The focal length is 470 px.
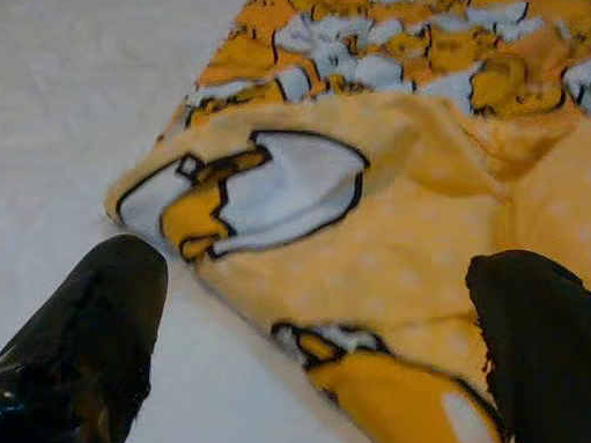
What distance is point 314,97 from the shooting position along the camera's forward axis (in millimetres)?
499

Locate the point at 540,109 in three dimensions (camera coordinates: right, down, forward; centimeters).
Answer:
(24.8, -11.4, 48.0)

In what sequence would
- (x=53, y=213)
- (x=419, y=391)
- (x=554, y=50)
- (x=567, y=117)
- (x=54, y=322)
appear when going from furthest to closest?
(x=554, y=50)
(x=567, y=117)
(x=53, y=213)
(x=419, y=391)
(x=54, y=322)

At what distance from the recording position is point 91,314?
0.069 metres

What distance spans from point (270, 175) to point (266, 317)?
0.108 metres

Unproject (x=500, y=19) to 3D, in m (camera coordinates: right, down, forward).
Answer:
(0.320, -0.317, 0.740)

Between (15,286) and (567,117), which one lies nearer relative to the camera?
(15,286)

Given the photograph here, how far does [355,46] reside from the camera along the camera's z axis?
0.641m

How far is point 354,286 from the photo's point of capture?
0.909ft

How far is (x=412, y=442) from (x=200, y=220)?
7.15 inches

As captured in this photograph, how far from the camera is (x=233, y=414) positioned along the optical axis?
0.835ft

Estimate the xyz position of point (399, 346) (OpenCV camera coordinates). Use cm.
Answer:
(5.5, 6.6, 24.9)

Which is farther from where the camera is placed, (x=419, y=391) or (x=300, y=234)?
(x=300, y=234)

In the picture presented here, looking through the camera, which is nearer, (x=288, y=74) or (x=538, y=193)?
(x=538, y=193)

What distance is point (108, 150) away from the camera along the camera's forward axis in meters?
0.477

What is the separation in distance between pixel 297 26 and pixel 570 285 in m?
0.738

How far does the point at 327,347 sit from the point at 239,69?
450mm

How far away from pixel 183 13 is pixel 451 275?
2.593 feet

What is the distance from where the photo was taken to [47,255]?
0.358 metres

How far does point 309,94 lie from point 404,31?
264 millimetres

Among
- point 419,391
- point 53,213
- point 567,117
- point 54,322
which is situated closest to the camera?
point 54,322

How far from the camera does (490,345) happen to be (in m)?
0.097

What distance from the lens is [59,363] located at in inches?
2.38
